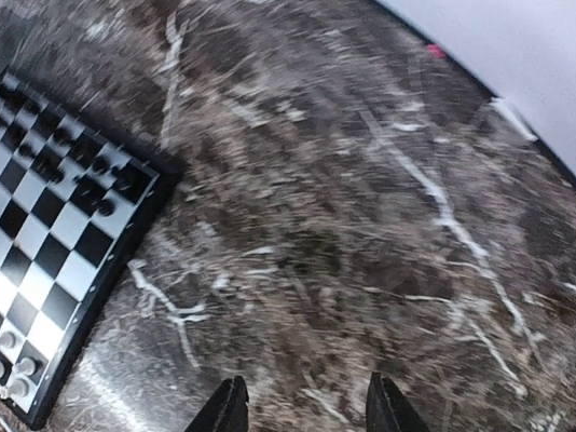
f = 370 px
Looking down the gripper's axis, the fingertips are behind the white pawn at (17, 388) by 7.9 centimeters.
From the lens, the small square black-and-white checkerboard at (68, 199) is about 28.5 centimeters away.
Compared with the jaws, the small square black-and-white checkerboard at (68, 199) is off to the left.
